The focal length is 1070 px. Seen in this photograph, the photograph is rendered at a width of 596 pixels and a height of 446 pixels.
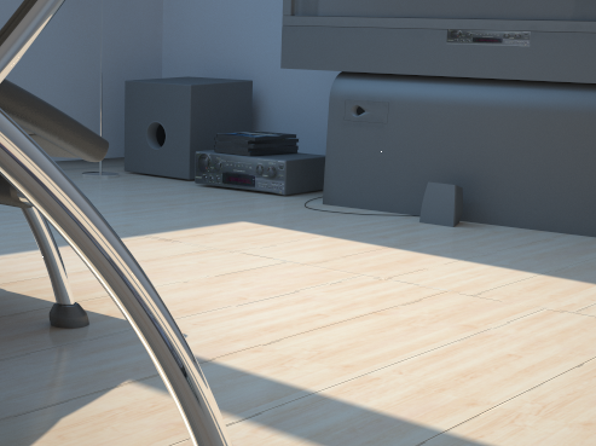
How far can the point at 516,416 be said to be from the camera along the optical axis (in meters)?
1.62

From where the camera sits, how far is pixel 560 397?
1.73m

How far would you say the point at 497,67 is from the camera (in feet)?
11.9

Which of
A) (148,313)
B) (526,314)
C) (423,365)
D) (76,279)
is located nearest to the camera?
(148,313)

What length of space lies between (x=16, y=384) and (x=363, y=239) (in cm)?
167

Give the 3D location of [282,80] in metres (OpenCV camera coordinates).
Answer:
(-0.07, -0.64, 4.82)

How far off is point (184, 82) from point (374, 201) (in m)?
1.19

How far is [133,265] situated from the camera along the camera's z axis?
0.84m

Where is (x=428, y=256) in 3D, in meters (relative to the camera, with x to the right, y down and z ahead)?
(0.37, 0.09, 2.98)

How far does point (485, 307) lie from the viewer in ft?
7.76

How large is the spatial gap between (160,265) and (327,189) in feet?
4.52

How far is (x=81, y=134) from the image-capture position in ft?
7.05

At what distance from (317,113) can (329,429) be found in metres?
3.27

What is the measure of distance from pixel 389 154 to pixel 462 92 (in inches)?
13.7

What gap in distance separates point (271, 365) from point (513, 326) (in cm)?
60

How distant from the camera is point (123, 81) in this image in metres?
5.08

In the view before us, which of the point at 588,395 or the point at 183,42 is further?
the point at 183,42

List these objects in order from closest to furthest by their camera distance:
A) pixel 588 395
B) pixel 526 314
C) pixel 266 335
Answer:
pixel 588 395
pixel 266 335
pixel 526 314

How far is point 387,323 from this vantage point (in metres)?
2.19

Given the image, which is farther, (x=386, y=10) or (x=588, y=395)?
(x=386, y=10)

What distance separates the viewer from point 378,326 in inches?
84.9

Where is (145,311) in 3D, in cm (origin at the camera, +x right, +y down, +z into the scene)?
(-12, 7, 86)

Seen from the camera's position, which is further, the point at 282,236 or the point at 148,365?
the point at 282,236
